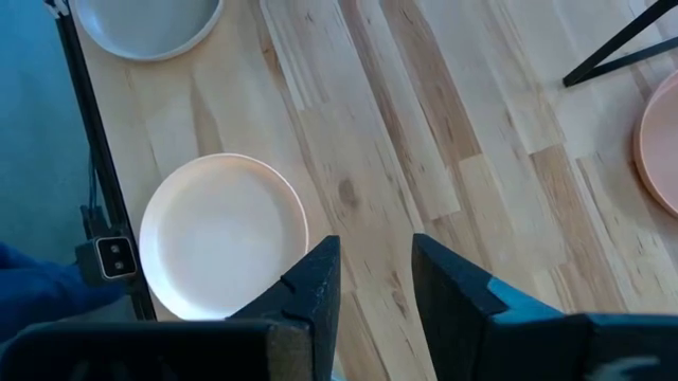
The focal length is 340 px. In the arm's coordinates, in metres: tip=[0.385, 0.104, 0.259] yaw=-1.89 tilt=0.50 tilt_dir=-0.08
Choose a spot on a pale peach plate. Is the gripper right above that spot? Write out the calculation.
Pale peach plate: pixel (225, 234)
Going straight down, the gripper lands at: (386, 238)
Offset right in the picture ≈ -0.179 m
Offset up in the picture ≈ 0.004 m
Picture right, in the arm's axes = (cos(yaw), sin(yaw)) = (cos(-1.89), sin(-1.89)) = (-0.314, -0.949)
Picture up, in the arm's axes = (-sin(yaw), cos(yaw)) = (0.949, -0.314)
Move = offset right × picture right + offset up × picture up = -0.179 × (-0.314, -0.949) + 0.004 × (0.949, -0.314) = (0.060, 0.169) m
Target = tip + move = (0.385, 0.104) + (0.060, 0.169) = (0.445, 0.273) m
Distance to move = √(0.060² + 0.169²) = 0.179 m
Lined up (within 0.02 m)? 0.179 ≥ 0.02, so no
